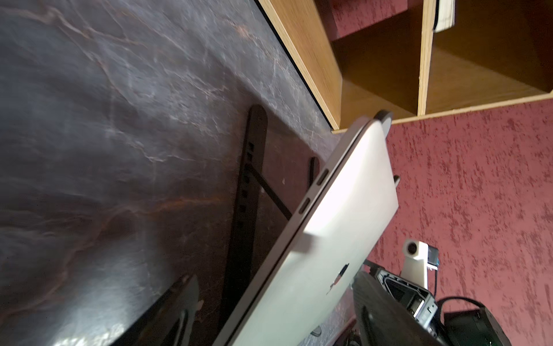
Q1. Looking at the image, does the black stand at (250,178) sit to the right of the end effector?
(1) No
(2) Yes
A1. (1) No

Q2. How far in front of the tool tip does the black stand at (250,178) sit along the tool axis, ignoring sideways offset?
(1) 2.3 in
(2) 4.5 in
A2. (2) 4.5 in

